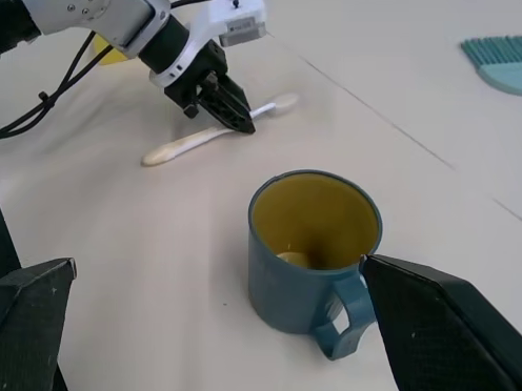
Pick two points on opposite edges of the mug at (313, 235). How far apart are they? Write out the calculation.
True size ≈ 11.2 cm
Opposite edges: (306, 333), (318, 171)
Size in pixels = √((318 − 306)² + (333 − 171)²) = 162 px
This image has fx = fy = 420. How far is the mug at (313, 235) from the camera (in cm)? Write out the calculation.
Depth = focal length × true size ÷ size in pixels = 420 × 11.2 ÷ 162 = 29.0 cm
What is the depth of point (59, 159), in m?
0.444
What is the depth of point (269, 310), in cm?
28.8
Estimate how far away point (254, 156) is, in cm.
41.9
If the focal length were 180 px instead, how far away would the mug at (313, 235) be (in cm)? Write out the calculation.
Depth = focal length × true size ÷ size in pixels = 180 × 11.2 ÷ 162 = 12.4 cm
